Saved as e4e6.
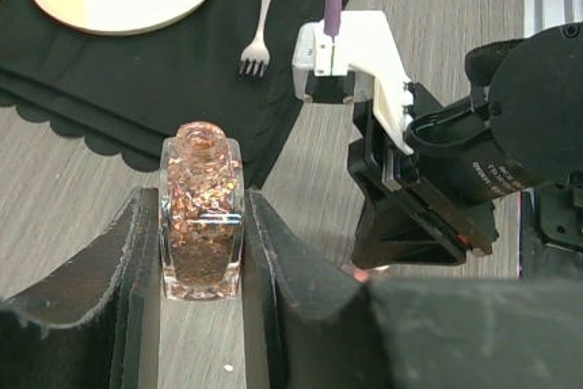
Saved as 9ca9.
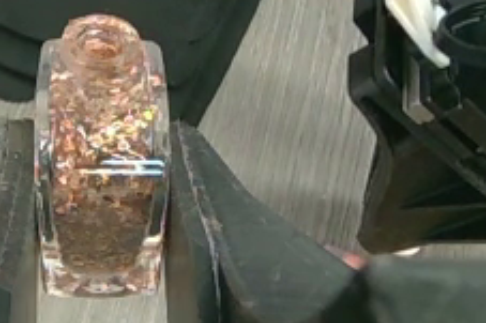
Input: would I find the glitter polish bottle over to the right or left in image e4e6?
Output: Left
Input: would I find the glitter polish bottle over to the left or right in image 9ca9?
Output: Left
